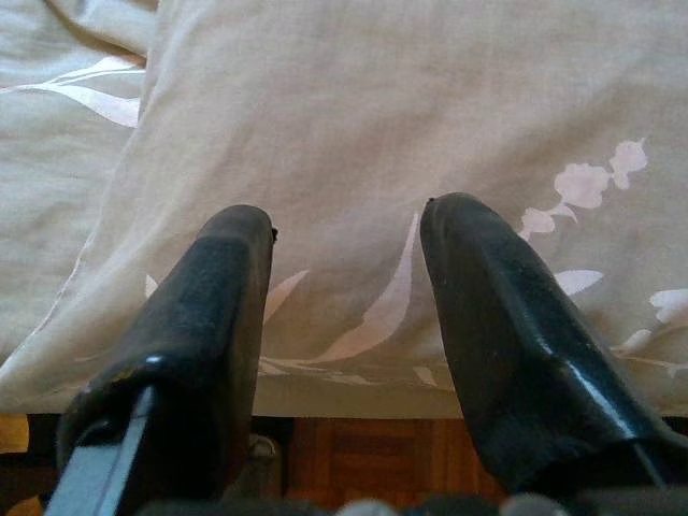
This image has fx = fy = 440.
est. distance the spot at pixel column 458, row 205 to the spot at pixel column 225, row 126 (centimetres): 9.1
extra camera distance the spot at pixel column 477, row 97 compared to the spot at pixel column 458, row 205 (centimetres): 5.2
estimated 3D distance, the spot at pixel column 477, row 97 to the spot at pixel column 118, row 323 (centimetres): 15.5
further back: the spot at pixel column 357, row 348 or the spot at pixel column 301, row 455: spot at pixel column 301, row 455
